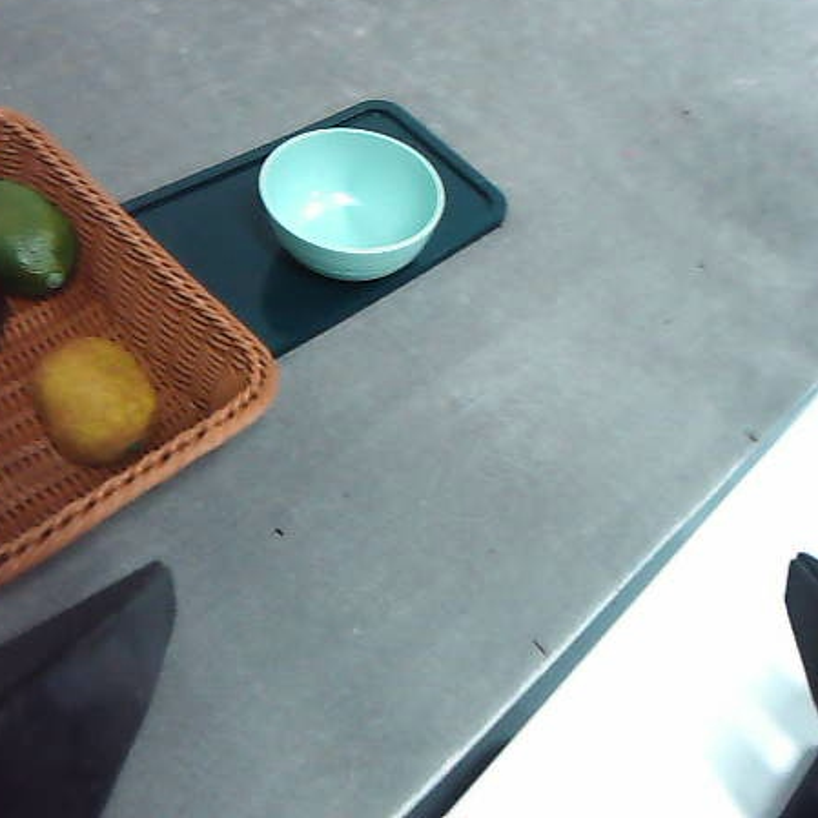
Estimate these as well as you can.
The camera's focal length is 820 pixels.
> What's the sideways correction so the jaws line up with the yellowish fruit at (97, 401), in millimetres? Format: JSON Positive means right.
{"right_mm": -199}
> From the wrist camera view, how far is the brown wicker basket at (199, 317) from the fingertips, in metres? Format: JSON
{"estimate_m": 0.381}
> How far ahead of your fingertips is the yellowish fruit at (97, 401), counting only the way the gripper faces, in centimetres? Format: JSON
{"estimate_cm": 29.0}
